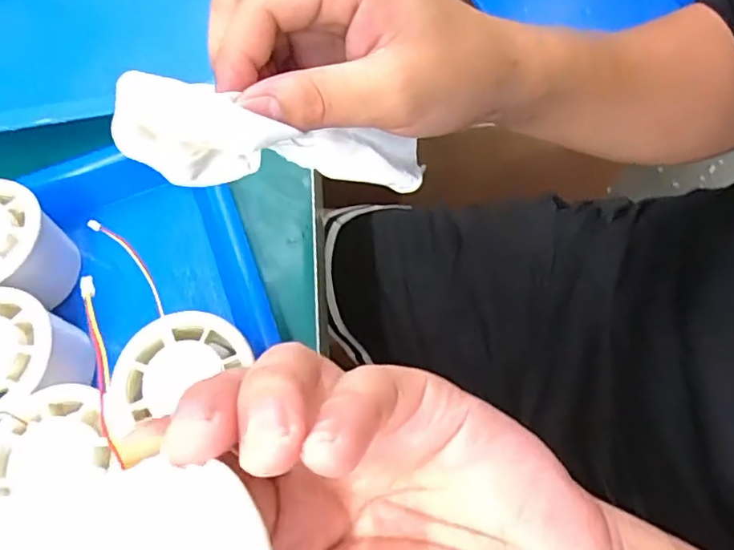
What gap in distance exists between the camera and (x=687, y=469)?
0.347 meters

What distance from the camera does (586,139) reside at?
0.302 m

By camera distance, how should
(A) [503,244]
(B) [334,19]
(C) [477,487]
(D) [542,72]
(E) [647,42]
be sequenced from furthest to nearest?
(A) [503,244], (E) [647,42], (D) [542,72], (B) [334,19], (C) [477,487]

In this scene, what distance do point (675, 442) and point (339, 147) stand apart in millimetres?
270

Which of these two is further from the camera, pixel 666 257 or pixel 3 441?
pixel 666 257

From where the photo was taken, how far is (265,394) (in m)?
0.140

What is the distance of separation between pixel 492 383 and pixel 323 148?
0.280m

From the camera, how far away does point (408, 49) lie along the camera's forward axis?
0.198m

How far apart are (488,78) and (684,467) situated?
258 millimetres

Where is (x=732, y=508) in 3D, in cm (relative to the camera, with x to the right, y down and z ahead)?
(18.6, 11.5, 32.5)

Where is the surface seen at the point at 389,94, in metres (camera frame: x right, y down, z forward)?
(0.008, -0.064, 0.198)

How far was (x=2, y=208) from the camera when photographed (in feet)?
0.907

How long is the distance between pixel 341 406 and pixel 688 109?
261mm

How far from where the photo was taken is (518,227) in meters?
0.512

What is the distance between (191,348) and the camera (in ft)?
0.831

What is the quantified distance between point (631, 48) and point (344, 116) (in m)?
0.165

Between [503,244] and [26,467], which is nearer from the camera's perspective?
[26,467]

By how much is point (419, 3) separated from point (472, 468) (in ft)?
0.507

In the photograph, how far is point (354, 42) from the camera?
0.204 meters

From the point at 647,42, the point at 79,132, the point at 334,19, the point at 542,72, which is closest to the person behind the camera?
the point at 334,19

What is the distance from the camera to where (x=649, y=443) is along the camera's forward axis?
0.372 metres

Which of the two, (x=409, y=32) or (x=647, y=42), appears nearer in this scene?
(x=409, y=32)

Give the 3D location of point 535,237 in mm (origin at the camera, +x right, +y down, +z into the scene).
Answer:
(142, -35, 498)
